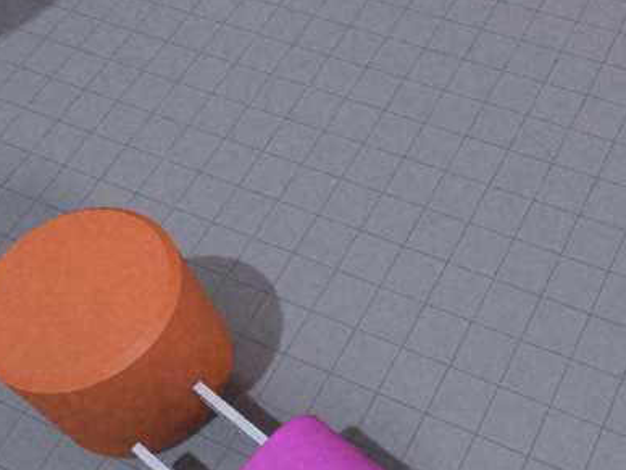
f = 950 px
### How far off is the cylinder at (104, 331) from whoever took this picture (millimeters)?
Approx. 145 mm.

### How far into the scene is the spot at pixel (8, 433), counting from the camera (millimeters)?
Approx. 174 mm.

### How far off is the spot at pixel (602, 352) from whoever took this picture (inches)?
Approx. 6.1 in.

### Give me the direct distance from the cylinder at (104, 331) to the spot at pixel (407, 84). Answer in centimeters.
Approx. 8.5 cm.

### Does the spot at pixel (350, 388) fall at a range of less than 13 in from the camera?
Yes.

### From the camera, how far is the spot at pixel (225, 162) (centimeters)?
Approx. 19.6 cm.

